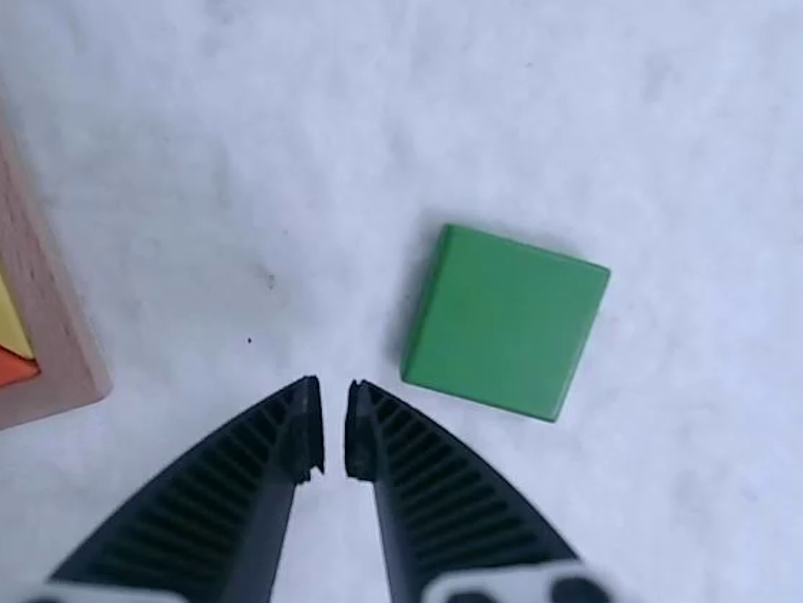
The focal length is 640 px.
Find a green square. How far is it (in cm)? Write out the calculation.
Pixel: (505, 320)
Edges: (419, 299), (584, 346)
Span in pixels = sqrt((584 - 419)^2 + (346 - 299)^2) = 172 px
Physical span ≈ 3.7 cm
Depth = focal length * physical span / span in pixels = 640 * 3.7 / 172 = 13.8 cm
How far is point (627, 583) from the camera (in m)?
0.16
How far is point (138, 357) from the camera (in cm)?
14.8
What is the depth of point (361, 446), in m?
0.12
